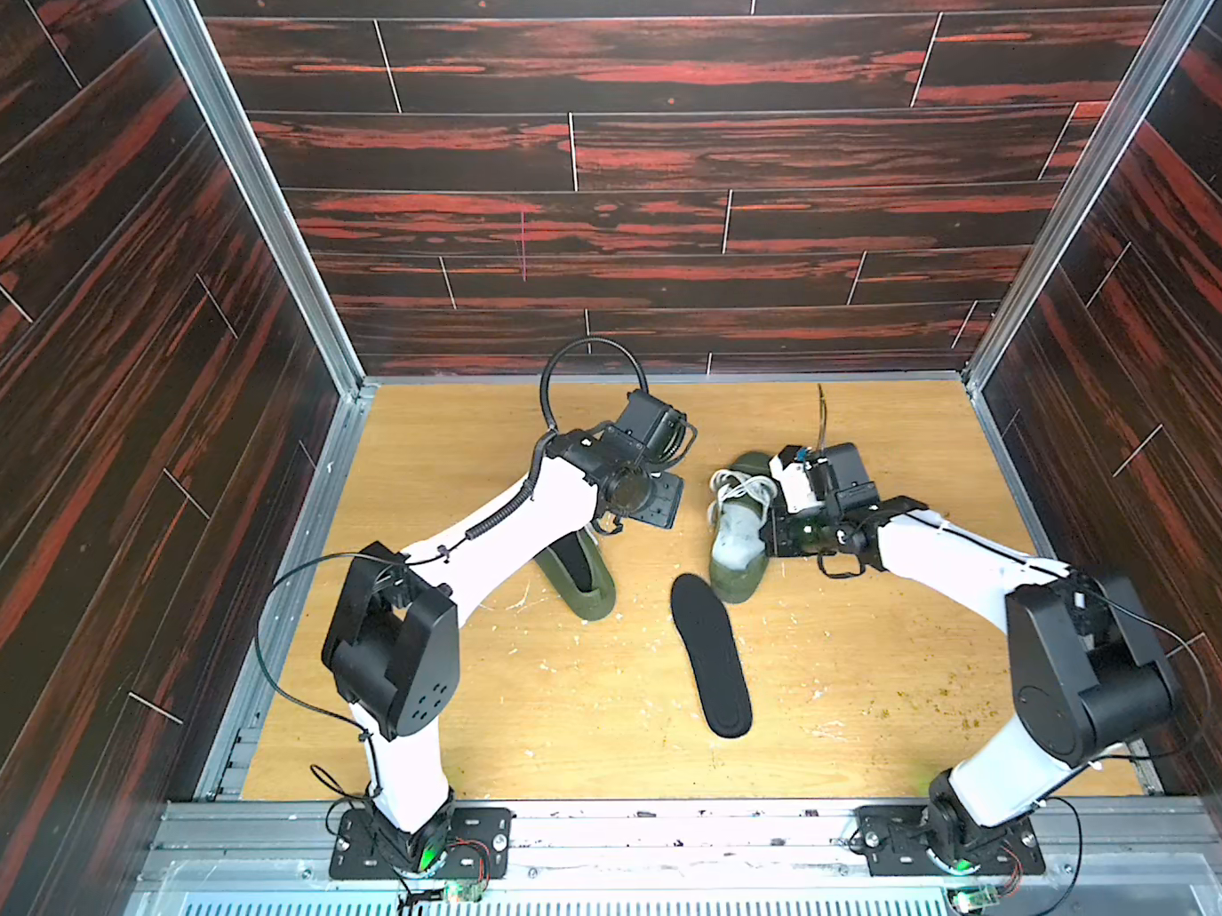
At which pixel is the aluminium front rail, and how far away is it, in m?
(216, 856), 0.741 m
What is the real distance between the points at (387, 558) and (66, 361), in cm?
43.2
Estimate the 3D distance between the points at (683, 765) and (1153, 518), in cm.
67.6
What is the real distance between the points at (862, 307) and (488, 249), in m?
0.639
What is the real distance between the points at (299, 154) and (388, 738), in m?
0.805
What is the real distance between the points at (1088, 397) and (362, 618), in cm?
100.1
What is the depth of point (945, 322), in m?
1.163
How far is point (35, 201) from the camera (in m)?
0.610
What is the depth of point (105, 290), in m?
0.686
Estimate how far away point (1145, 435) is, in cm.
84.2
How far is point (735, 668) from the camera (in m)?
0.879
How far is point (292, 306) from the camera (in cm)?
108.5
